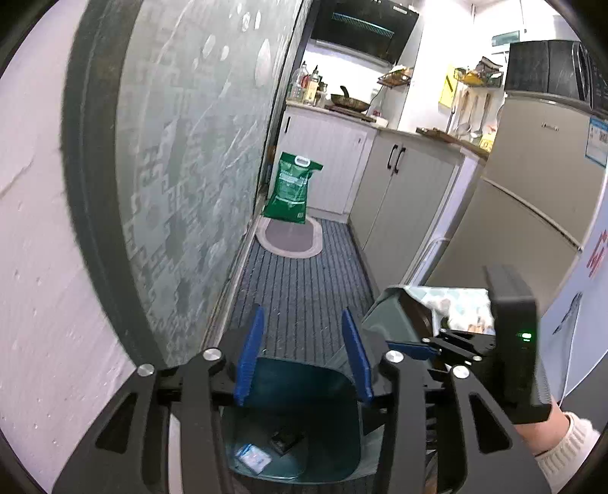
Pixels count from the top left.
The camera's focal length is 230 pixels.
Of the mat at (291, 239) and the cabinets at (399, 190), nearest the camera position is the cabinets.
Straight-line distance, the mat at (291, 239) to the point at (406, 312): 98.8 centimetres.
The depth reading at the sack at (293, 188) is 138.8 centimetres.
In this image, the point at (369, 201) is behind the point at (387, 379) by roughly 121.3 centimetres.
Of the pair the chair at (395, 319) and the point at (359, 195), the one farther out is the point at (359, 195).
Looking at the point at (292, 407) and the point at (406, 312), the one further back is the point at (292, 407).
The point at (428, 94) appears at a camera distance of 110.1 centimetres.
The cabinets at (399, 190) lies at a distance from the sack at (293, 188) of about 67.1 centimetres.
